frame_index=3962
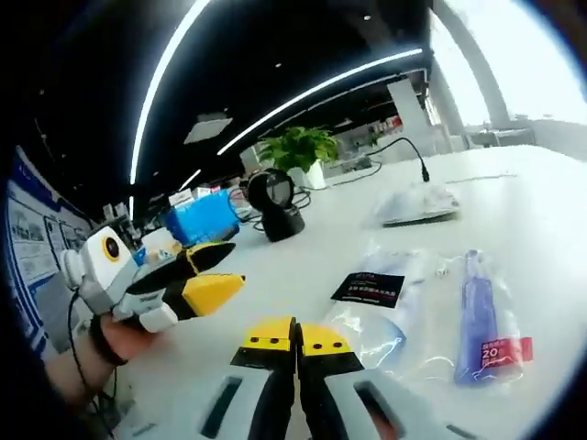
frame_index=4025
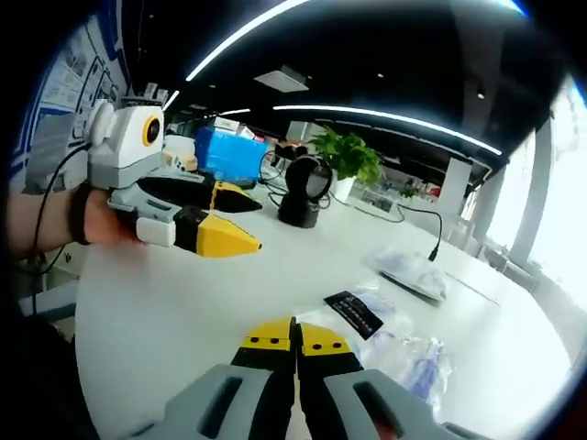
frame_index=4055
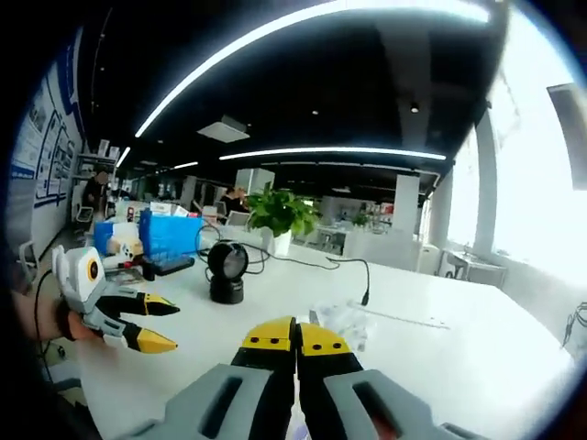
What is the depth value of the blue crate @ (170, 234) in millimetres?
548
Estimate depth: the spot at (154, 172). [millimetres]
4706
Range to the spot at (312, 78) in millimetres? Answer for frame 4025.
3099
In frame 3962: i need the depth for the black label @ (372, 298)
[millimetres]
143
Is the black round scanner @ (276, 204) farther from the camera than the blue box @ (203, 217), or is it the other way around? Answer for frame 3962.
blue box
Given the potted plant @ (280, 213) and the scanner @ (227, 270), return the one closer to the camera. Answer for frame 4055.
scanner
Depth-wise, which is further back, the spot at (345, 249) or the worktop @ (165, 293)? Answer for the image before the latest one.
spot at (345, 249)
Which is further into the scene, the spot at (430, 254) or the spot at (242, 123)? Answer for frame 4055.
spot at (242, 123)
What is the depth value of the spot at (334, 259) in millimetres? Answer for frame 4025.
290
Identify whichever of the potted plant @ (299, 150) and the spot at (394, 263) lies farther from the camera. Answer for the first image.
potted plant @ (299, 150)
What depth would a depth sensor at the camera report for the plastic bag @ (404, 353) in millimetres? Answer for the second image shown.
134
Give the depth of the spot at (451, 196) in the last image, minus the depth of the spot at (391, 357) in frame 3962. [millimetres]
3202
